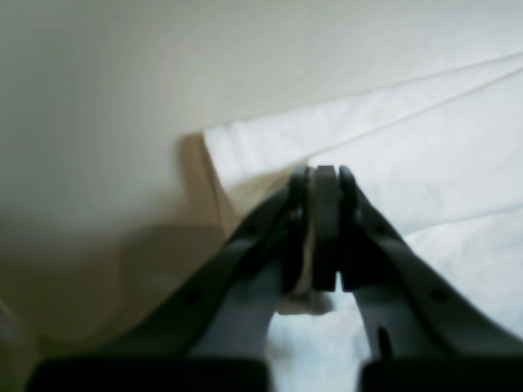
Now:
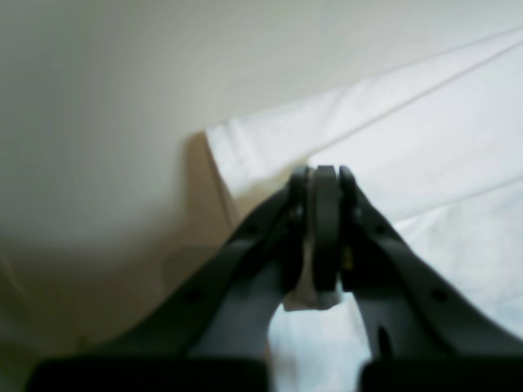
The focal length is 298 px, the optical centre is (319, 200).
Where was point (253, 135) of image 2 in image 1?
[255, 140]
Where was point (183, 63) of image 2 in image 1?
[181, 55]
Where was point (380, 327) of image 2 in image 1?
on the gripper
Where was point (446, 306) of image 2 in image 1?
on the gripper
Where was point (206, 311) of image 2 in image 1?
on the gripper
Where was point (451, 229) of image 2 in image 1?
[457, 253]
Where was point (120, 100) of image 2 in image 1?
[107, 91]
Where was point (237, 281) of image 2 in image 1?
on the gripper
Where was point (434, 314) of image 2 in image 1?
on the gripper
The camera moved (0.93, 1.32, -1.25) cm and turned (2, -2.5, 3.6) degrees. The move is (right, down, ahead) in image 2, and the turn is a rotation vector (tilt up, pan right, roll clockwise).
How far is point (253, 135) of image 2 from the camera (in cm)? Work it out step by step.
In image 1: (255, 140)
Lens distortion: small
Without the rotation = (255, 140) rotated by (-2, 2.5, -3.6) degrees = (266, 155)
Parallax in y = 155 - 135 = 20 px
Pixels from centre = 155 - 200 = -45 px
Depth = (focal length · move down - pixels from centre · move ahead) / parallax = (298 · 1.32 - (-45) · (-1.25)) / 20 = (393.36 - 56.25) / 20 = 337.11 / 20 = 16.9 cm
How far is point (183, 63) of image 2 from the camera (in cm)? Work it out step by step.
In image 1: (181, 55)
Lens distortion: small
Without the rotation = (181, 55) rotated by (-2, 2.5, -3.6) degrees = (190, 78)
Parallax in y = 78 - 63 = 15 px
Pixels from centre = 78 - 200 = -122 px
Depth = (focal length · move down - pixels from centre · move ahead) / parallax = (298 · 1.32 - (-122) · (-1.25)) / 15 = (393.36 - 152.5) / 15 = 240.86 / 15 = 16.1 cm
